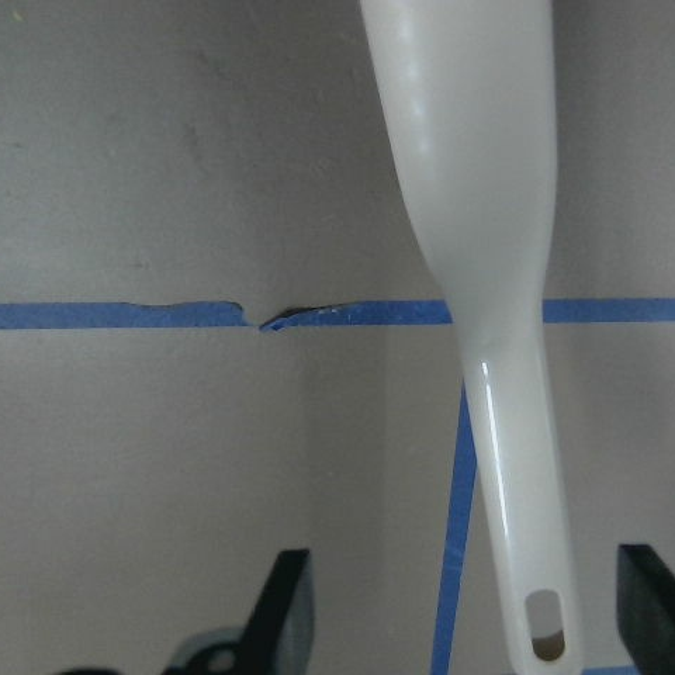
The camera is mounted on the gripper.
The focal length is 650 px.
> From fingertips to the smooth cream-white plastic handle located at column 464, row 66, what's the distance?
4.7 in
